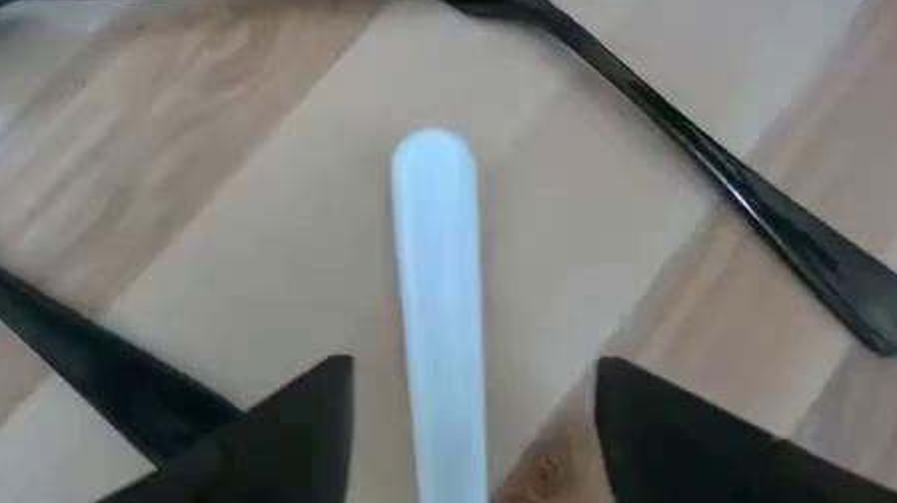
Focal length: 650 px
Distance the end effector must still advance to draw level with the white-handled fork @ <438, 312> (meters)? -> Roughly 0.027 meters.
